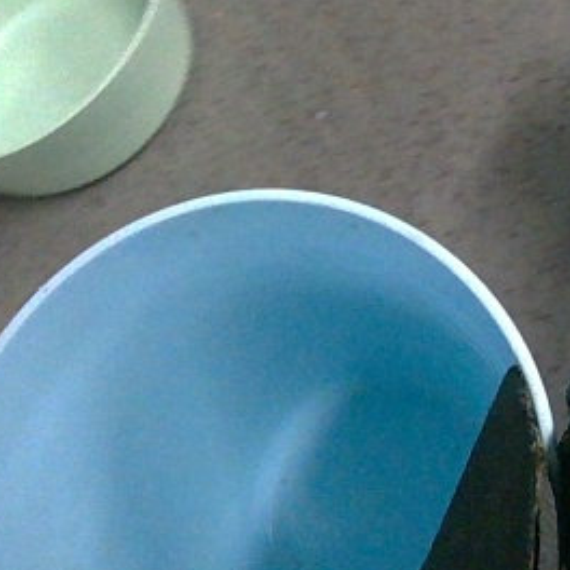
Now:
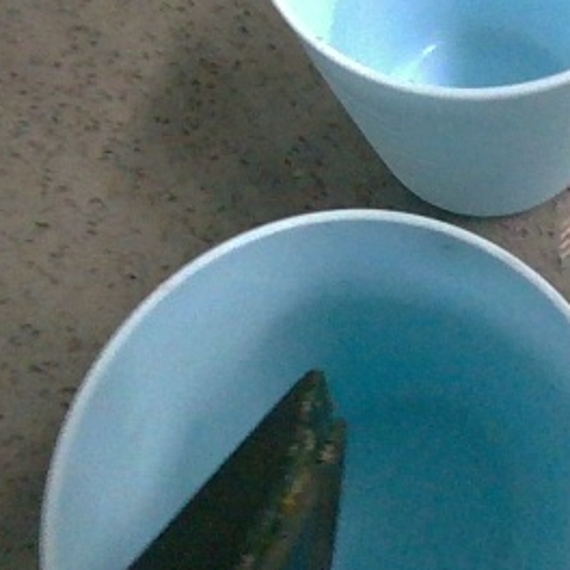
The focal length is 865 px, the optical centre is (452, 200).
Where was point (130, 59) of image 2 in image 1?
[474, 119]
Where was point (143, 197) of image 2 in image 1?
[490, 233]
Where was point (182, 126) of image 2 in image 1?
[520, 176]
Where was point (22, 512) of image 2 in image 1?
hidden
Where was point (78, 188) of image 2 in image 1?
[436, 224]
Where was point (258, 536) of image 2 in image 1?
on the gripper
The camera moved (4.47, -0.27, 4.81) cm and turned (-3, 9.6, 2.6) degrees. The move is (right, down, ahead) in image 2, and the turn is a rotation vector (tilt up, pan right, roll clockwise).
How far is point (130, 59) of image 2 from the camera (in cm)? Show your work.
Match in image 1: (474, 119)
Lens distortion: small
Without the rotation = (474, 119) rotated by (3, -9.6, -2.6) degrees = (323, 74)
Parallax in x = 323 − 130 = 193 px
Pixels from centre = 323 − 452 = -129 px
Depth = (focal length × move right − pixels from centre × move ahead) / parallax = (865 × 4.47 − (-129) × 4.81) / 193 = (3866.55 − (-620.49)) / 193 = 4487.04 / 193 = 23.2 cm
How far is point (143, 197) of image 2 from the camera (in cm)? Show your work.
Match in image 1: (490, 233)
Lens distortion: small
Without the rotation = (490, 233) rotated by (3, -9.6, -2.6) degrees = (345, 189)
Parallax in x = 345 − 143 = 202 px
Pixels from centre = 345 − 452 = -107 px
Depth = (focal length × move right − pixels from centre × move ahead) / parallax = (865 × 4.47 − (-107) × 4.81) / 202 = (3866.55 − (-514.67)) / 202 = 4381.22 / 202 = 21.7 cm
